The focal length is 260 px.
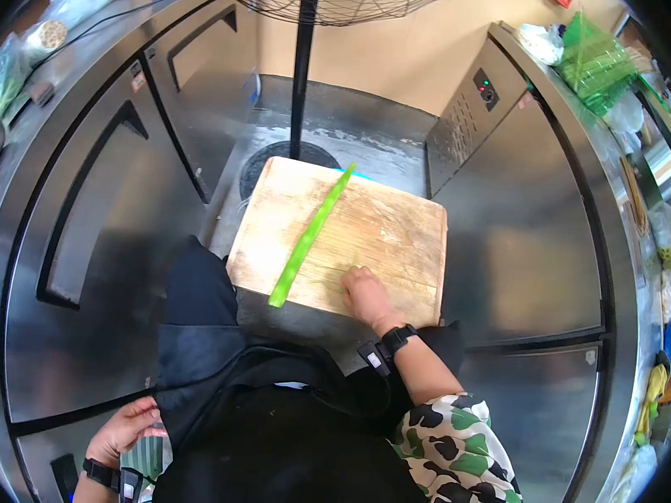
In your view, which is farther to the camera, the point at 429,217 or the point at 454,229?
the point at 454,229

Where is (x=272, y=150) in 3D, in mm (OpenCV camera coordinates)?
(-262, -426, 1003)

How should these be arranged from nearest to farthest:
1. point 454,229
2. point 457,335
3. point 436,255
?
1. point 457,335
2. point 436,255
3. point 454,229

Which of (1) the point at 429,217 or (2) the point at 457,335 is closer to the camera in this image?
(2) the point at 457,335

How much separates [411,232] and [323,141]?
2.351 feet

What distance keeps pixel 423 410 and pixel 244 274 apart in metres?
0.416

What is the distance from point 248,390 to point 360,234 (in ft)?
1.304

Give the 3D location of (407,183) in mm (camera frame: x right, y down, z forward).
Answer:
(360, -340, 1225)

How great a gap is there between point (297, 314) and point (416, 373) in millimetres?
549

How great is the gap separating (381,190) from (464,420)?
1.772 ft

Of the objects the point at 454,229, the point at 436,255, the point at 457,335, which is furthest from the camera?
the point at 454,229

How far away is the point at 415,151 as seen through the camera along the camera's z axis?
3.962ft

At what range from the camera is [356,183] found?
63.1 cm

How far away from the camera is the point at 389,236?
1.970 ft

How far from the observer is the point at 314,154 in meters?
1.068

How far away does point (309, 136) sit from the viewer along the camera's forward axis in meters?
1.112

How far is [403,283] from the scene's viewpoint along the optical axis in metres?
0.570

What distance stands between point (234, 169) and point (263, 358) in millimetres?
803

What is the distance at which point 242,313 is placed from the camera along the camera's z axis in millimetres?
805

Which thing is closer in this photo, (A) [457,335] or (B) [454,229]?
(A) [457,335]

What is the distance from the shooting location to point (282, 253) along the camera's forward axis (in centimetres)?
53.7

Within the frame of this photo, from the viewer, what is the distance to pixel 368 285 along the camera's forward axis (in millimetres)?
471

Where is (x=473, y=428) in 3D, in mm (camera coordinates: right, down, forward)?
(173, 215, 227)
